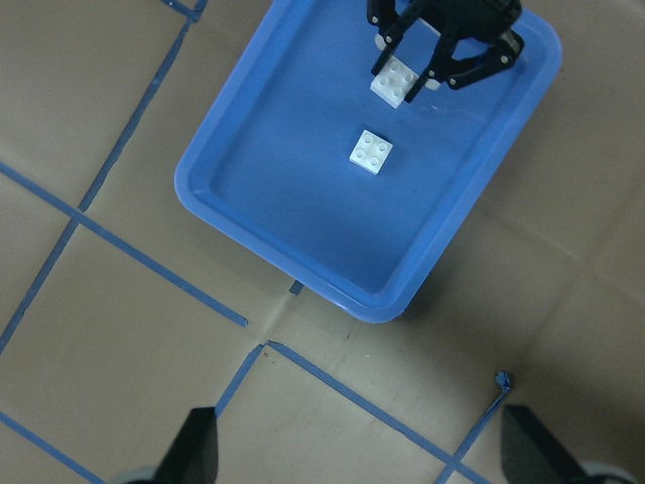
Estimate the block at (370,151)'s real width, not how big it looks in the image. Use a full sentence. The real width of the block at (370,151) is roughly 33 millimeters.
